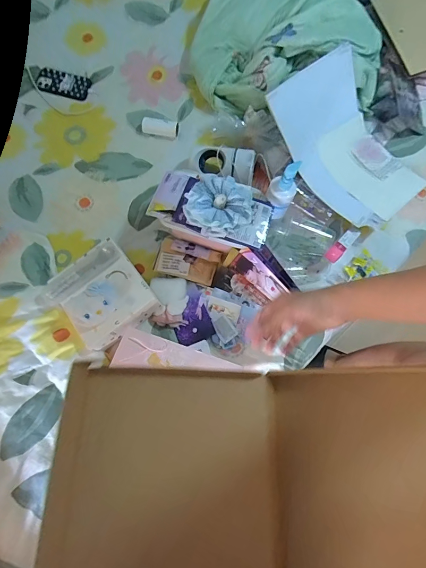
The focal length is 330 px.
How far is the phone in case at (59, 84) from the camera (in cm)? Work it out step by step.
Edge pixels: (36, 77), (89, 91)
Real span: about 17.0 cm
Span in the image = sqrt((89 - 36)^2 + (91 - 77)^2) = 55 px
Distance from the camera = focal length * real span / span in the image = 330 * 17.0 / 55 = 102.0 cm
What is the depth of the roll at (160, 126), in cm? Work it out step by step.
Edge pixels: (141, 124), (178, 131)
Real span: about 11.2 cm
Span in the image = sqrt((178 - 141)^2 + (131 - 124)^2) = 38 px
Distance from the camera = focal length * real span / span in the image = 330 * 11.2 / 38 = 97.3 cm
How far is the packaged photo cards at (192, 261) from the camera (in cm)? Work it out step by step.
Edge pixels: (158, 252), (216, 270)
Real span: about 16.0 cm
Span in the image = sqrt((216 - 158)^2 + (270 - 252)^2) = 61 px
Distance from the camera = focal length * real span / span in the image = 330 * 16.0 / 61 = 86.6 cm
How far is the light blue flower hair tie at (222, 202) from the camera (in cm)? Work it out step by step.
Edge pixels: (183, 206), (253, 205)
Real span: about 15.4 cm
Span in the image = sqrt((253 - 183)^2 + (206 - 205)^2) = 70 px
Distance from the camera = focal length * real span / span in the image = 330 * 15.4 / 70 = 72.6 cm
